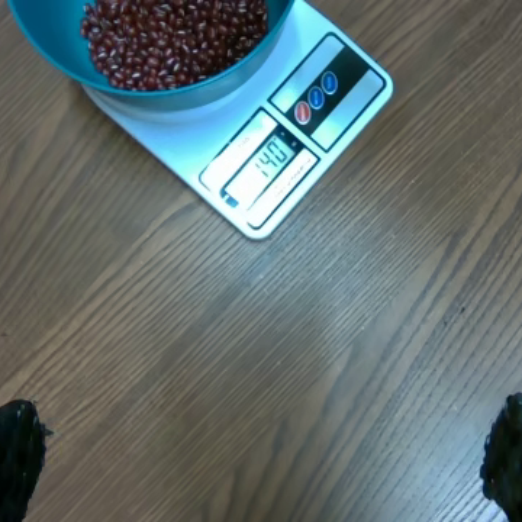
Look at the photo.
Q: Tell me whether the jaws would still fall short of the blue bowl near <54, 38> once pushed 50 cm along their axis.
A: no
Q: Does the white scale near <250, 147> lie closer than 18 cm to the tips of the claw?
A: no
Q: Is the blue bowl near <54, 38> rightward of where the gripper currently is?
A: no
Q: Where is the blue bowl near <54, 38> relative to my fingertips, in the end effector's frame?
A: left by 12.9 cm, up by 7.0 cm, forward by 23.4 cm
